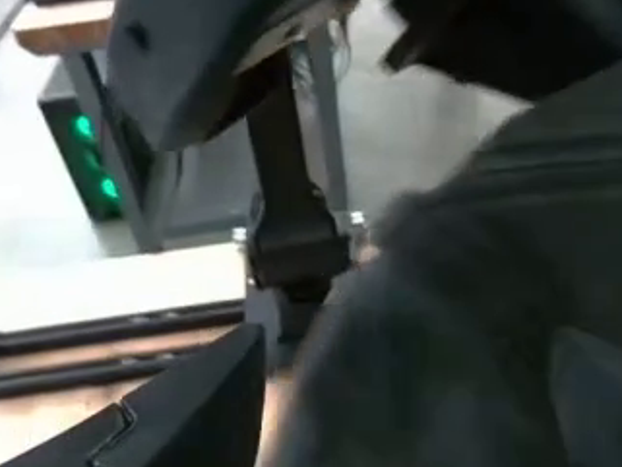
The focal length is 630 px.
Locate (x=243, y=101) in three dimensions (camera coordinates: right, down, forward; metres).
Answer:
(-0.014, -0.027, 0.130)

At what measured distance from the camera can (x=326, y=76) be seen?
1.599 m

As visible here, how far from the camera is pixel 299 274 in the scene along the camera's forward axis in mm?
564

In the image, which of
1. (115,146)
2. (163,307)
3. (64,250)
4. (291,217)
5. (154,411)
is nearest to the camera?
(154,411)

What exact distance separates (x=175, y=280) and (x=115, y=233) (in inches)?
60.73

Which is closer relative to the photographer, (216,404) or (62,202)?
(216,404)

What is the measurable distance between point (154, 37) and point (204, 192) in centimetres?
191.2

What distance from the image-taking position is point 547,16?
0.446ft

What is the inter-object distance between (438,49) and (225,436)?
4.45 inches

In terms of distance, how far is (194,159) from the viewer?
2.164 m

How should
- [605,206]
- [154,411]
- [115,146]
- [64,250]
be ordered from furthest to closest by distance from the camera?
[64,250] > [115,146] > [605,206] > [154,411]

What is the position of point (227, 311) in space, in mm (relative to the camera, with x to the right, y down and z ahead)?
(-86, 81, 662)

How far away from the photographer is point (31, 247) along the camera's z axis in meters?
2.176

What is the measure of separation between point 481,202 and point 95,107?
159.4 cm

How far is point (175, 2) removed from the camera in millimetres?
102

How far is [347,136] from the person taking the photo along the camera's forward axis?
8.380 feet

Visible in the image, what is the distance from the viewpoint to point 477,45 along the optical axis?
15.0cm

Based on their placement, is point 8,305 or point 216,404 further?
point 8,305

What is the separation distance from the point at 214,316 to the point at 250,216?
0.150 metres

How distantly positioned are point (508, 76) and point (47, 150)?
2742 millimetres

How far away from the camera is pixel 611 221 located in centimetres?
13.4

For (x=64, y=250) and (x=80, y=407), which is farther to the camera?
(x=64, y=250)

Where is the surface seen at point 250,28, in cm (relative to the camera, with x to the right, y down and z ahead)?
(-0.9, -3.1, 9.8)
